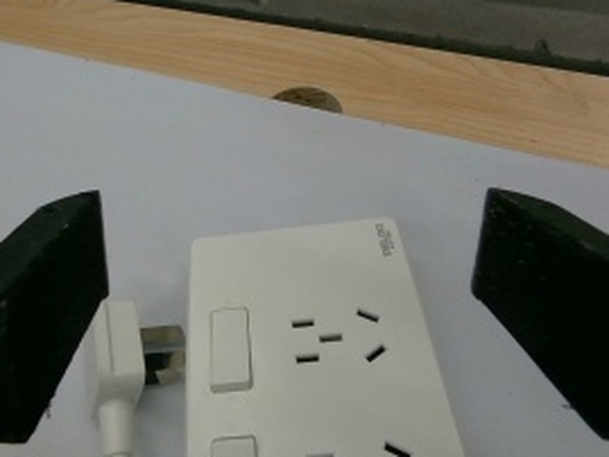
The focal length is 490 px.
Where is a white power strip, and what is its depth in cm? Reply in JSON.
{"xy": [313, 381], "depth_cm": 16.4}
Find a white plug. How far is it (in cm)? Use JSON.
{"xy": [114, 345], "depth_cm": 16.8}
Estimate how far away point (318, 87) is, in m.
0.325
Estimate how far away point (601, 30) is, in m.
1.284
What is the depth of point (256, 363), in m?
0.170
